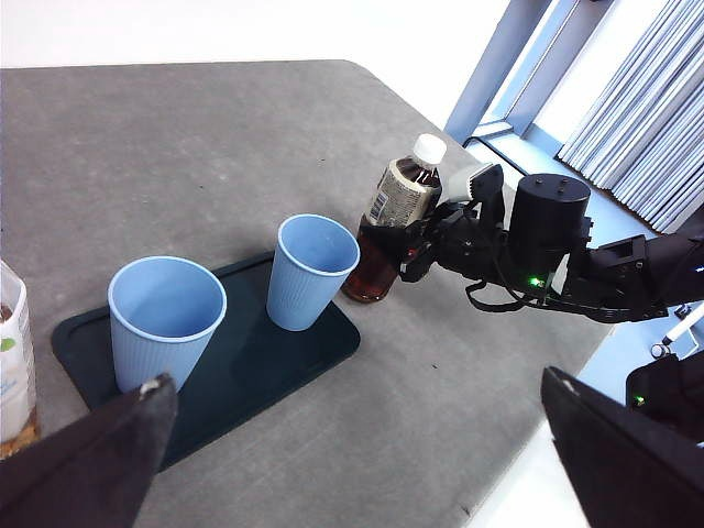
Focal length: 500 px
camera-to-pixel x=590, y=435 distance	99 millimeters
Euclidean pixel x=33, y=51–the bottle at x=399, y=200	539 millimeters
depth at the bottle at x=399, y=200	527 millimeters
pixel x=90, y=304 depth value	473 millimeters
